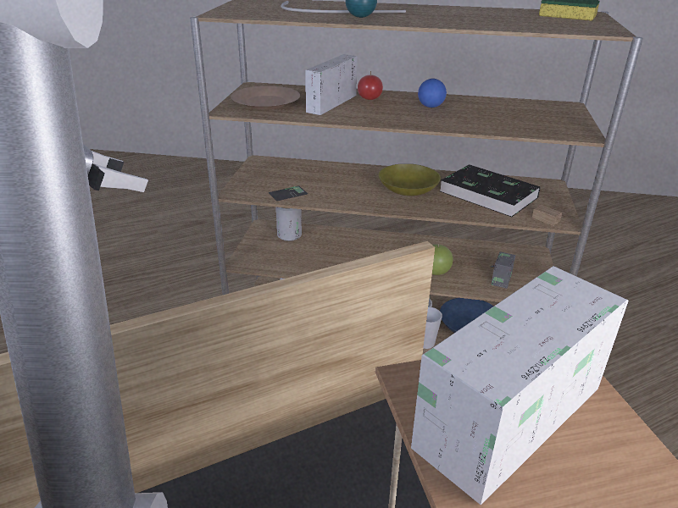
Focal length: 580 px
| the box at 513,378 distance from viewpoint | 0.358 m. |
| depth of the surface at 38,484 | 0.491 m. |
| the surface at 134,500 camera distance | 0.544 m. |
